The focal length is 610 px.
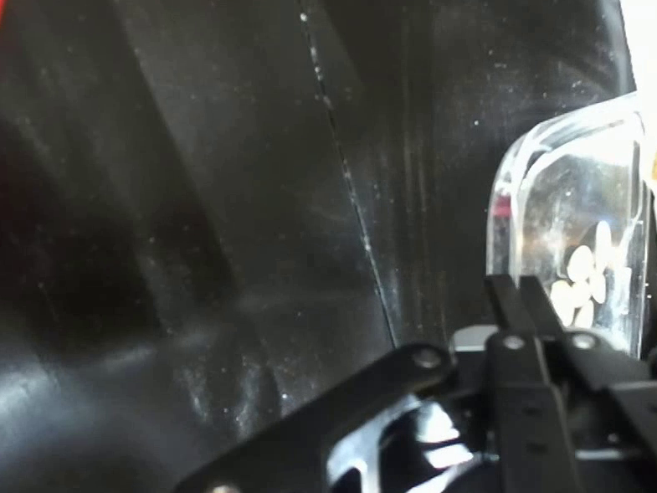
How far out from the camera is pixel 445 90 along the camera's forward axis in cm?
17.8

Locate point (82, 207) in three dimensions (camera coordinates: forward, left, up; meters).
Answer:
(0.131, 0.049, 0.008)

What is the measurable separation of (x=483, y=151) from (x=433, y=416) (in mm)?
102

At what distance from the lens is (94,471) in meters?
0.144

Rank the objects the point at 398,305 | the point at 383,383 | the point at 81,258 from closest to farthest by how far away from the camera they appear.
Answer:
the point at 383,383 → the point at 81,258 → the point at 398,305

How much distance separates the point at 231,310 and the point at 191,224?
0.079ft

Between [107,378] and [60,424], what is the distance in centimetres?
1.2

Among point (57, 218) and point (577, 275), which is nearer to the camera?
point (57, 218)

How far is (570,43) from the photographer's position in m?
0.206

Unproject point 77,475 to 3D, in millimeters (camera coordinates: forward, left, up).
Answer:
(142, 54, -50)

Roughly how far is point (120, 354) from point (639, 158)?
0.206 metres

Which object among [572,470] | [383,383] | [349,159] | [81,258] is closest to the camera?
[572,470]

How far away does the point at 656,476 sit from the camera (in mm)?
81

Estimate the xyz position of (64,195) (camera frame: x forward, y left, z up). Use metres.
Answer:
(0.129, 0.051, 0.010)

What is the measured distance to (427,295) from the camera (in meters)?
0.192

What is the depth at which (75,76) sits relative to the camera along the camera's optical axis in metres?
0.125

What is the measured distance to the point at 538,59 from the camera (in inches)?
7.83

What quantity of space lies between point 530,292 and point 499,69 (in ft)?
0.258

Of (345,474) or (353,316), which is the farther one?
(353,316)

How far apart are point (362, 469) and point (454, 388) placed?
27mm

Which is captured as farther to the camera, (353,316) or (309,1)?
(353,316)

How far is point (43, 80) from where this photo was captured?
0.122 metres

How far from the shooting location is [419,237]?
0.607ft
